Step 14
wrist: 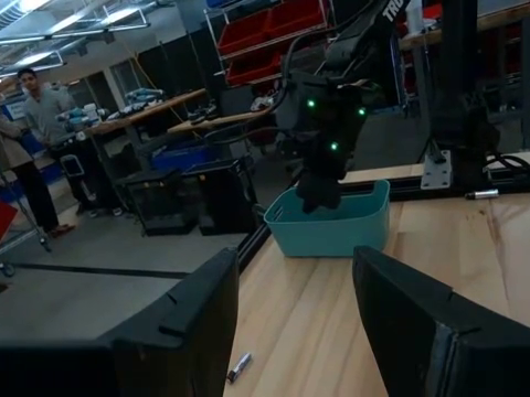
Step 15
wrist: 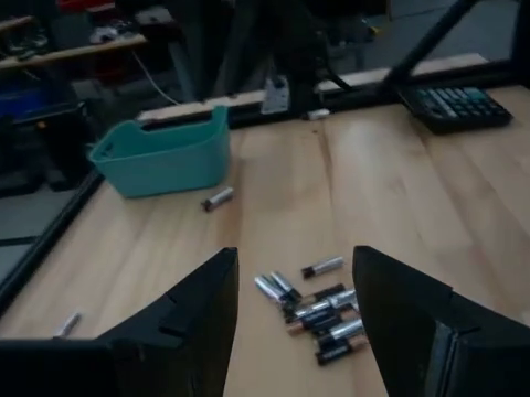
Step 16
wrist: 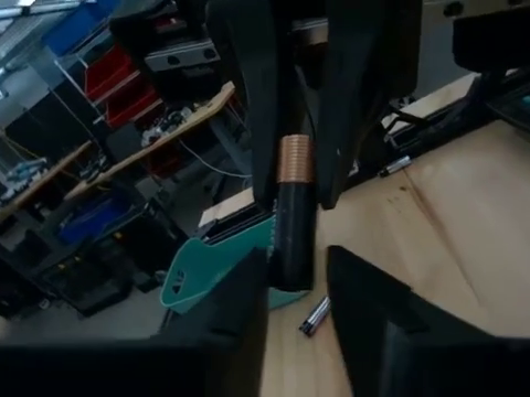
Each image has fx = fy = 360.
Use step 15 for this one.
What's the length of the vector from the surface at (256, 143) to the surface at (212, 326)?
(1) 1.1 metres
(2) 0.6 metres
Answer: 2
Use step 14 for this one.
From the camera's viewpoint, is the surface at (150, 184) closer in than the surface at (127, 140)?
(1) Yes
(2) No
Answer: 1
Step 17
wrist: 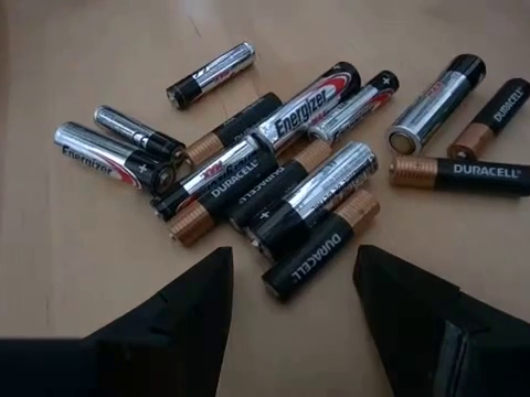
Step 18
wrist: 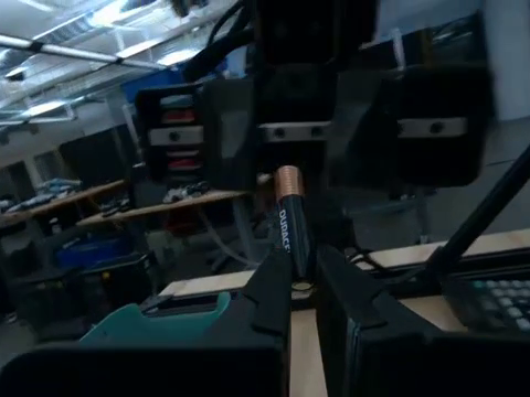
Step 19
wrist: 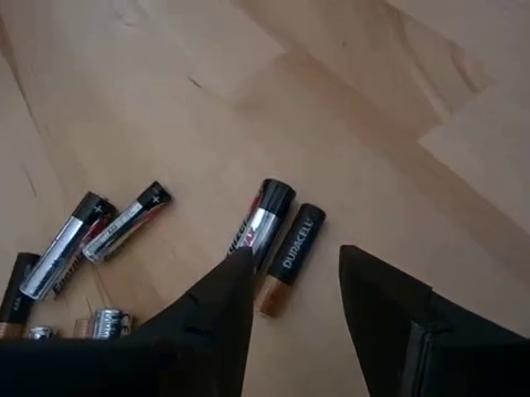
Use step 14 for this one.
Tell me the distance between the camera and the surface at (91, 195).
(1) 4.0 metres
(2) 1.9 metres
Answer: 1
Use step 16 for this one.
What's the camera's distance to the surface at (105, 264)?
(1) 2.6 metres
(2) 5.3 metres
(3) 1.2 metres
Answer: 1
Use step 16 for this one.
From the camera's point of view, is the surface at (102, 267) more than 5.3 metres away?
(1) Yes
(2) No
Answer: 2
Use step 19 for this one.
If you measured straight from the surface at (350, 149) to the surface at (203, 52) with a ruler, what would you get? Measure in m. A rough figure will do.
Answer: 0.1 metres.
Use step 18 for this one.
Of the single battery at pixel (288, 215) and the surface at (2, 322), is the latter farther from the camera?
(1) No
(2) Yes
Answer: 2
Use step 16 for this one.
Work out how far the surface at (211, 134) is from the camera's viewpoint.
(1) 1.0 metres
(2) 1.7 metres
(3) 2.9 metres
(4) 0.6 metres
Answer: 3
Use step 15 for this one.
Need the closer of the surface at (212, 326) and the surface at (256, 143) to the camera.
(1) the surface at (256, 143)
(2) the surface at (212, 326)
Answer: 2
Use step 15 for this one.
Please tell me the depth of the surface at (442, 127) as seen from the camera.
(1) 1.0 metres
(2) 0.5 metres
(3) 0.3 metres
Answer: 2
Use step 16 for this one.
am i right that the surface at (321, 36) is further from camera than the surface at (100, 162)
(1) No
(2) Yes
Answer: 1
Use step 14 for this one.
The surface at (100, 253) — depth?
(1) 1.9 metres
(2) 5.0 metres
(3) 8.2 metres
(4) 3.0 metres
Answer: 4
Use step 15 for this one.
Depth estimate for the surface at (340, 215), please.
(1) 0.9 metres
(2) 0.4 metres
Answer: 2
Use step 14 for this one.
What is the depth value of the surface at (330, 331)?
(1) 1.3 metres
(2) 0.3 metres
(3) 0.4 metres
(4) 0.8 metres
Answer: 3
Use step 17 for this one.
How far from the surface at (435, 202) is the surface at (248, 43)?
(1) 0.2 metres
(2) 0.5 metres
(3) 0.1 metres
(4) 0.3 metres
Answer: 3
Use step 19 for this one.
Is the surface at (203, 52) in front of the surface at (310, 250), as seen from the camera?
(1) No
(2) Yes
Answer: 1
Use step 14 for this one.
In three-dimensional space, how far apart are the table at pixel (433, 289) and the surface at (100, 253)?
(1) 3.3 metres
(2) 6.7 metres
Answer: 1
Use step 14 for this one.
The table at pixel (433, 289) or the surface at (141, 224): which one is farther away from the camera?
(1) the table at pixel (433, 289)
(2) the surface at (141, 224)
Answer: 2
